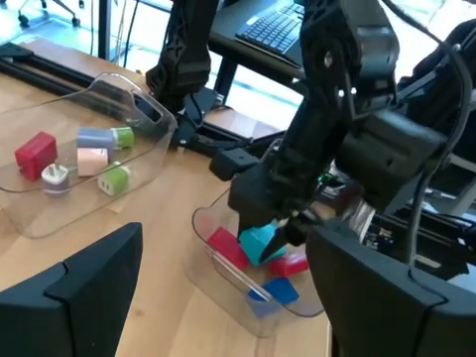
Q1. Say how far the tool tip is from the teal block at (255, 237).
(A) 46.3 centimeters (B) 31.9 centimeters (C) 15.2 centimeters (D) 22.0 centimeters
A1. (B) 31.9 centimeters

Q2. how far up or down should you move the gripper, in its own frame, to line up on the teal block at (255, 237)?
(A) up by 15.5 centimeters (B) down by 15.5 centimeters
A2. (B) down by 15.5 centimeters

